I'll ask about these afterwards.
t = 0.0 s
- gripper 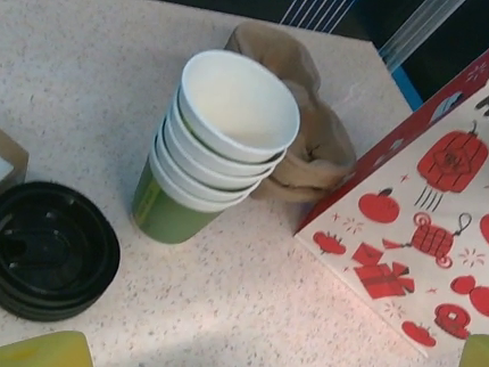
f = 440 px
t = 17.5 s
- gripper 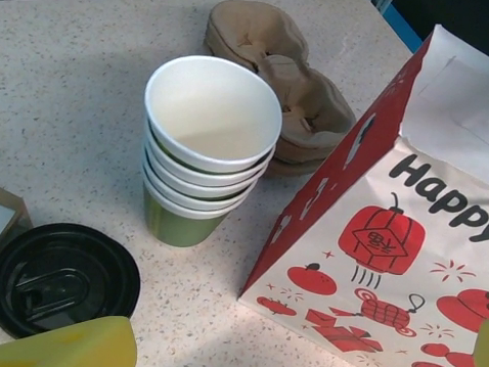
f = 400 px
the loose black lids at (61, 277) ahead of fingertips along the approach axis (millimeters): 157
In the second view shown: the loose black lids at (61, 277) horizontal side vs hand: left
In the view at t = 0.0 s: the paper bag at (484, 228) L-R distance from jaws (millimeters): 184 right
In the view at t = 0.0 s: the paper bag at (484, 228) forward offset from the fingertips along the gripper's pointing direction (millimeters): 267
